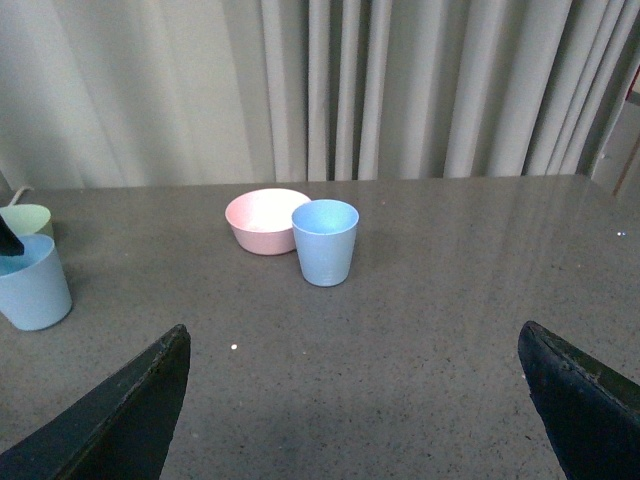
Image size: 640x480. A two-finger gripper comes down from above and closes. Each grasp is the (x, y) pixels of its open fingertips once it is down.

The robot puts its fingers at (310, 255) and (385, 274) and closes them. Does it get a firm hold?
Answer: No

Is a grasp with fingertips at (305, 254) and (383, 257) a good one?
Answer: No

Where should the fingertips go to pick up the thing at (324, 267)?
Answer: [[284, 249], [364, 251]]

